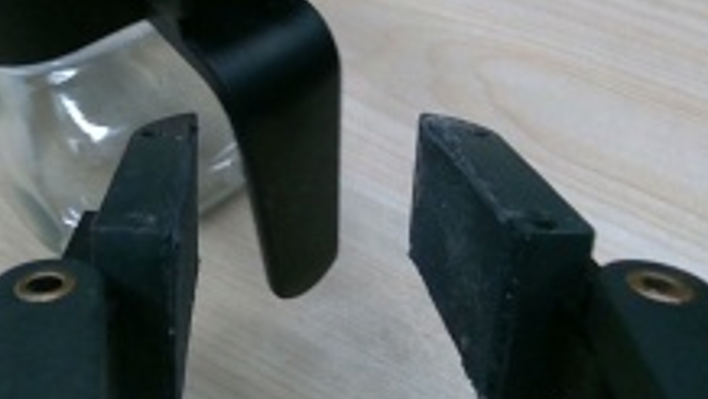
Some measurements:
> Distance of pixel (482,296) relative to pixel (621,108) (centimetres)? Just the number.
13.0
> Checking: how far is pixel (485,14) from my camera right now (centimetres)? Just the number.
21.1
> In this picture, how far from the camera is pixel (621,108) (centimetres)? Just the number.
19.5
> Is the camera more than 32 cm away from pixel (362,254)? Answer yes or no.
No.
